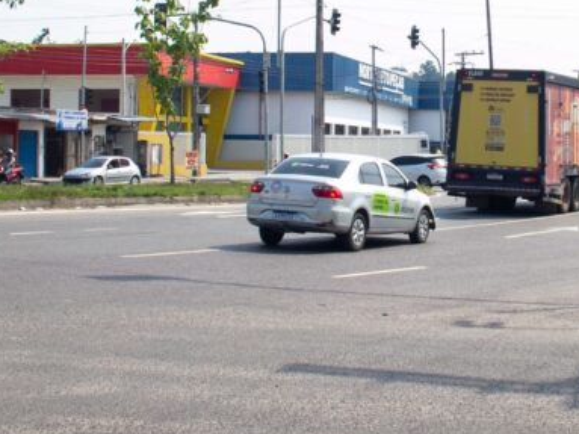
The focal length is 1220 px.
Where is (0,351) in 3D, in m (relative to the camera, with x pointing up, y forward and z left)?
(-0.99, 9.45, 2.14)

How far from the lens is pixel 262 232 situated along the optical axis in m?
19.7

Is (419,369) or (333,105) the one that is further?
(333,105)

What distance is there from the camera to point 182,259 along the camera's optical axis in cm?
1729

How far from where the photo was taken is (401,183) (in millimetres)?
21059

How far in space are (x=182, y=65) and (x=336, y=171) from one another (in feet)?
82.1

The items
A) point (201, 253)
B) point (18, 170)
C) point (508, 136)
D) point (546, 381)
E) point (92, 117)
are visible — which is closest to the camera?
point (546, 381)

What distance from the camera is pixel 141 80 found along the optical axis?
2575 inches

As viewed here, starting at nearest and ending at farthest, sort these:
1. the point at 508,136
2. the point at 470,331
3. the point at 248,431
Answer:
the point at 248,431
the point at 470,331
the point at 508,136

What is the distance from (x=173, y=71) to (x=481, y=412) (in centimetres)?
3582

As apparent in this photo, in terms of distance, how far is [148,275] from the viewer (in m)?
15.0

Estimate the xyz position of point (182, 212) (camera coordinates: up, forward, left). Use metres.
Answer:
(0.13, 30.25, 2.60)

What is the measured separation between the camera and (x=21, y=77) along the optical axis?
214 feet

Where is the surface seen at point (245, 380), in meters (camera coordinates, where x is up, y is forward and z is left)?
(-1.09, 8.38, 0.29)

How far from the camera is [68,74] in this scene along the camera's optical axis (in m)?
65.0

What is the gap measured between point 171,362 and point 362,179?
10996mm

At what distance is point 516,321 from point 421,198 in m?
9.77

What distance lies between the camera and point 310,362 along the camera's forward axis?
9.09m

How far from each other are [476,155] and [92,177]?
21.6 meters

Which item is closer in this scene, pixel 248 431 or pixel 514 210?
pixel 248 431

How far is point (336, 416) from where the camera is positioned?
23.8 feet

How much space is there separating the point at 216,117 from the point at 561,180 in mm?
46940
